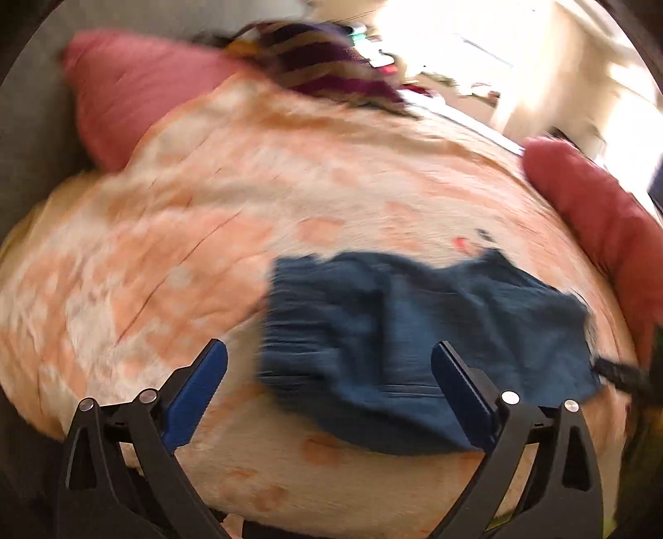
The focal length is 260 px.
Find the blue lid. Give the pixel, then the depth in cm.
not in the image
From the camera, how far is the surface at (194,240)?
around 21.3 cm
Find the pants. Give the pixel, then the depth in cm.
(414,331), 17.3 cm
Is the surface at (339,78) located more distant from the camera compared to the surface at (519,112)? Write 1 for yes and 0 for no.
0
